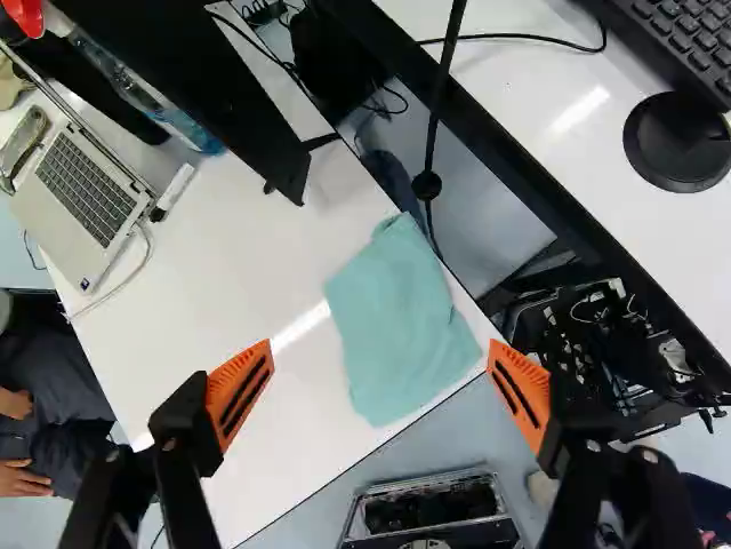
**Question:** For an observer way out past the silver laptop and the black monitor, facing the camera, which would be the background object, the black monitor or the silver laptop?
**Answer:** the black monitor

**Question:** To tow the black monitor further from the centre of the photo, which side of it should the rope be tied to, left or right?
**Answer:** left

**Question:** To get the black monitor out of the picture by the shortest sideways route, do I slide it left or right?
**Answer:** left

